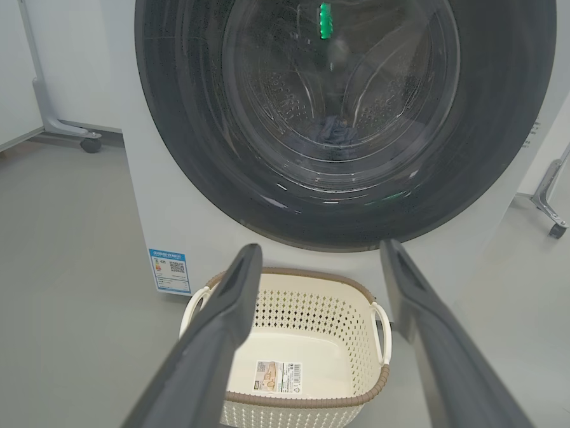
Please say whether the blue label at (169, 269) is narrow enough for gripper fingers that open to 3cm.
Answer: no
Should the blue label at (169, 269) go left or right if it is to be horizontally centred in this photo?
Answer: right
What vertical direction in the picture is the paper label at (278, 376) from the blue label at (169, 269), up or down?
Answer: down
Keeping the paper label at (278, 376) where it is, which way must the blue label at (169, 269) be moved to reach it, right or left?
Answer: right
